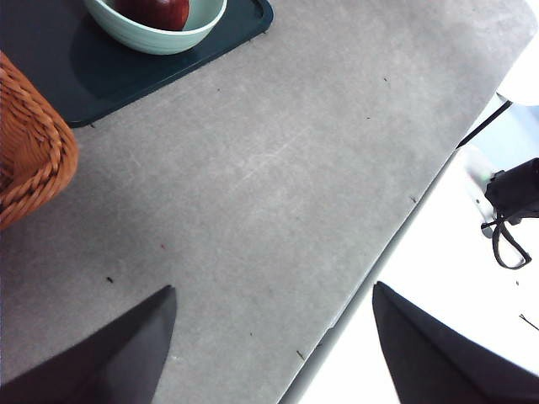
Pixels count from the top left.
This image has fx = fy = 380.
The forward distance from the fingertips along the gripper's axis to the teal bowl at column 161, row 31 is 21.5 cm.
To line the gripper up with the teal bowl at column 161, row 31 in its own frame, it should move 8.8 cm left and 9.1 cm up.
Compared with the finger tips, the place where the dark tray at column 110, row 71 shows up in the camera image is higher.
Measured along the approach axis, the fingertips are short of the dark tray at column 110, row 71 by 23.4 cm.
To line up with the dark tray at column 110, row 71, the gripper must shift left.
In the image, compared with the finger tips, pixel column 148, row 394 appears lower.
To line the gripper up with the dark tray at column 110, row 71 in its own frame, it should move 13.9 cm left and 6.2 cm up.
